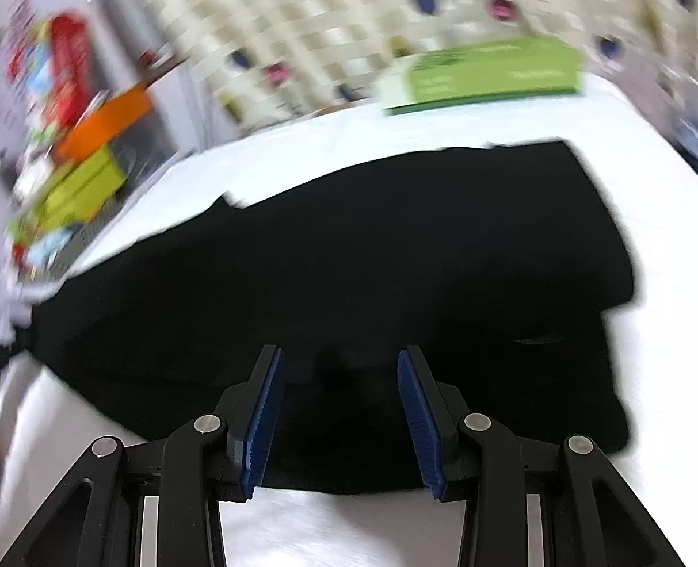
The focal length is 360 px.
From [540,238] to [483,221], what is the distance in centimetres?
3.6

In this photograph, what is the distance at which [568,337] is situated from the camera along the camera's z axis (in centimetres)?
13.4

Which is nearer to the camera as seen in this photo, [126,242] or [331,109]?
[126,242]

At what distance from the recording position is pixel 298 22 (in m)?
0.434

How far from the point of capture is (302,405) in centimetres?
15.6

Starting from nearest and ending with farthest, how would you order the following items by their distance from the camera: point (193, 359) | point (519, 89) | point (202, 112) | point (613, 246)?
point (613, 246)
point (193, 359)
point (519, 89)
point (202, 112)

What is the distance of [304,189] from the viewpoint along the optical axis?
0.961 ft

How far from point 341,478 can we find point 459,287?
105 mm

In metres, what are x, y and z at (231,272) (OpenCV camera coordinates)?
(-0.086, -0.008, 0.249)

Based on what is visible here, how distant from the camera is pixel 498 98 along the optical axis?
1.069 ft

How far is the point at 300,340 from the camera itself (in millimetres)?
183

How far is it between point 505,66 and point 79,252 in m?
0.742

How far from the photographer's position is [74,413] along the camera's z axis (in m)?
0.220

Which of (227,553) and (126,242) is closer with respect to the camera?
(227,553)

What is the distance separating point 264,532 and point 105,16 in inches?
40.48

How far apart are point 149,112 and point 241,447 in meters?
0.893

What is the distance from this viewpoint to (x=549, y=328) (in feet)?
0.461

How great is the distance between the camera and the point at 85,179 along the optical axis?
553 millimetres

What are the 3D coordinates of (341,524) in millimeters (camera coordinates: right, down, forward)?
(-2, 98, 120)

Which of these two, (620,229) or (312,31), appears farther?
(312,31)

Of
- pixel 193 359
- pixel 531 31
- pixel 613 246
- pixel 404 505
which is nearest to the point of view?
pixel 404 505

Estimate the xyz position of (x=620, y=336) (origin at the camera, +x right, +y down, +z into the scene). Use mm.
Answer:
(125, 26, 127)

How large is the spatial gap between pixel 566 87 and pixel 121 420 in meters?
0.500
